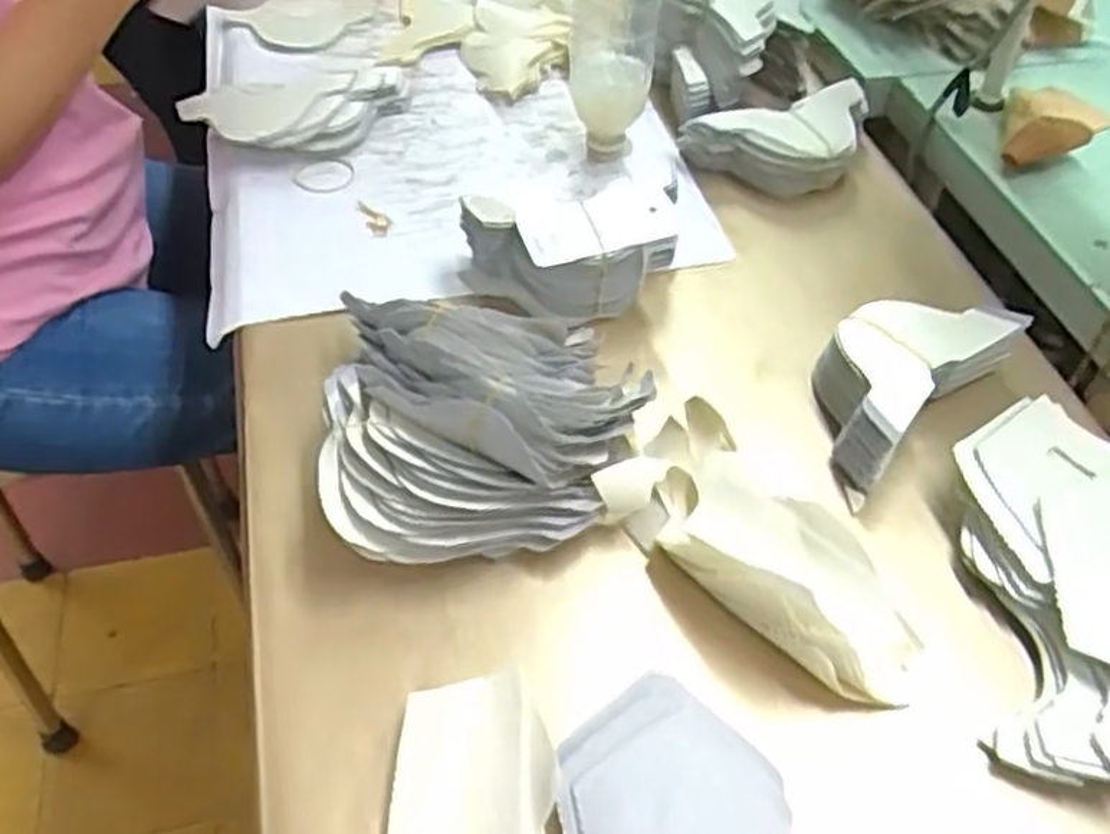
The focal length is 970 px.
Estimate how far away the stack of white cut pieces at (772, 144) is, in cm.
80.2
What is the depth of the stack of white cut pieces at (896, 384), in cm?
61.2
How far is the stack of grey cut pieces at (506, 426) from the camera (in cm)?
56.2
